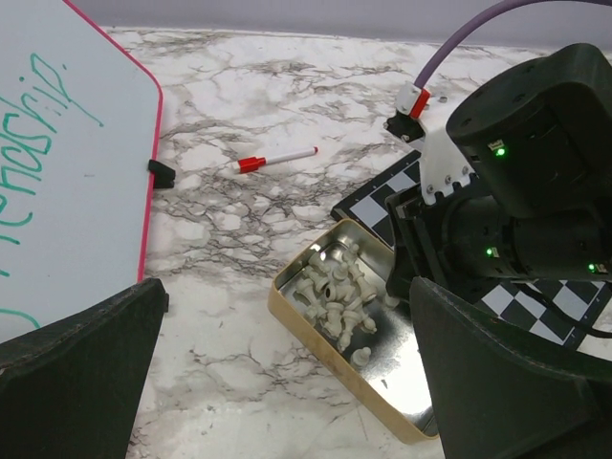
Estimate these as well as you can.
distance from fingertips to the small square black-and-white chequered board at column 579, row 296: 44.3 centimeters
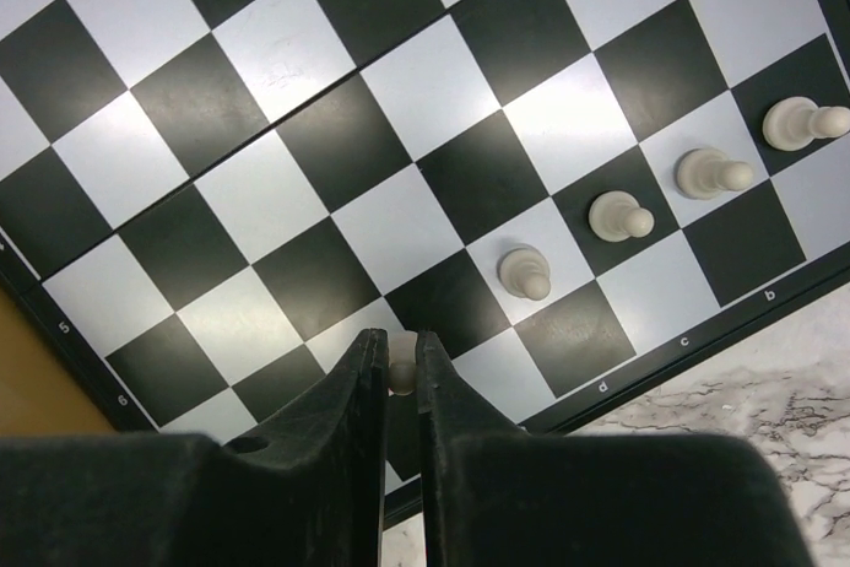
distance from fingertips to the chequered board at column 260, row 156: 7.4 centimeters
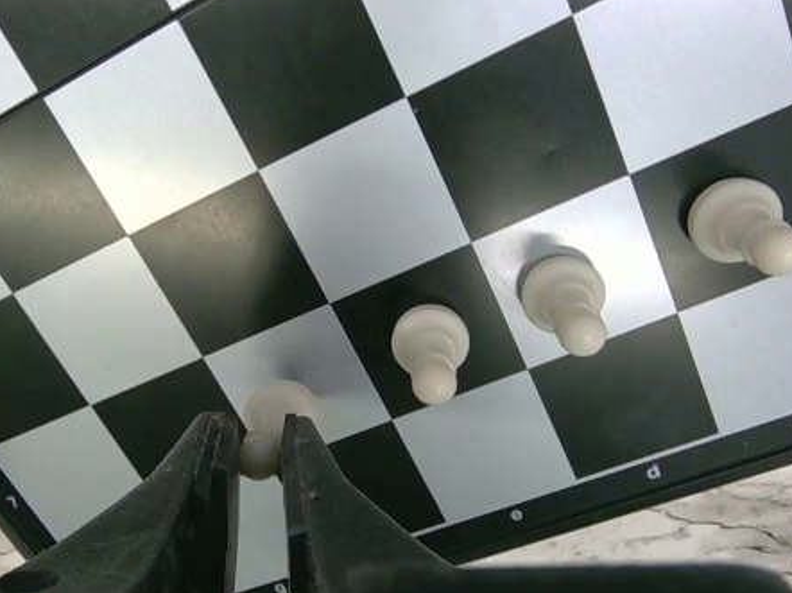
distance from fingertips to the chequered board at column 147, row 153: 5.9 centimeters
